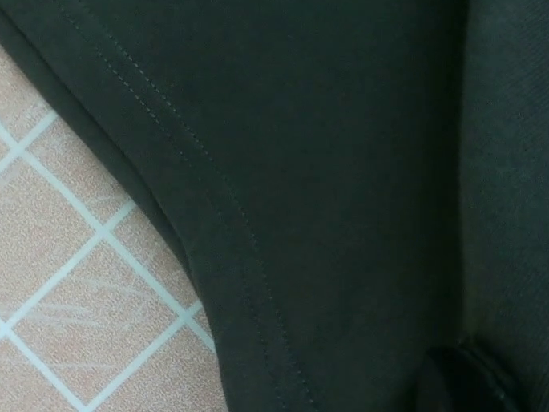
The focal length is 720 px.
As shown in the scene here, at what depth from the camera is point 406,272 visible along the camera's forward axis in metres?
0.216

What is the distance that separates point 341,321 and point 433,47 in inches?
3.32

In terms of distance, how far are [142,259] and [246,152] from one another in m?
0.051

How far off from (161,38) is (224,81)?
24 millimetres

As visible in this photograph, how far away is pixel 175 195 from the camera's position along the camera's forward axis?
22.2cm

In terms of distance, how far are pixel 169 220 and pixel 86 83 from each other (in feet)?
0.164

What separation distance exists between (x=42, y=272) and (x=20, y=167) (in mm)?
36

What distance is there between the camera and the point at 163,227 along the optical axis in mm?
229

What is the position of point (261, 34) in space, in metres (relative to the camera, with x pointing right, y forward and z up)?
(-0.004, 0.220, 0.052)

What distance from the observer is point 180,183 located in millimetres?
222

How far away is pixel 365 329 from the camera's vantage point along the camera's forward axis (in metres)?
0.217

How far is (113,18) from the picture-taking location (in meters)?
0.224

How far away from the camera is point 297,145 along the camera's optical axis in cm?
21.9

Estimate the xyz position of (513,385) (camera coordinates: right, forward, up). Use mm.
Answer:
(33, 104, -25)

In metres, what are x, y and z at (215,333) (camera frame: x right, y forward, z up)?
(-0.018, 0.219, -0.039)

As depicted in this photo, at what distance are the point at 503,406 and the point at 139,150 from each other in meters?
0.152

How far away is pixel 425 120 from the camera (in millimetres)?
216

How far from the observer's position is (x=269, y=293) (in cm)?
22.0
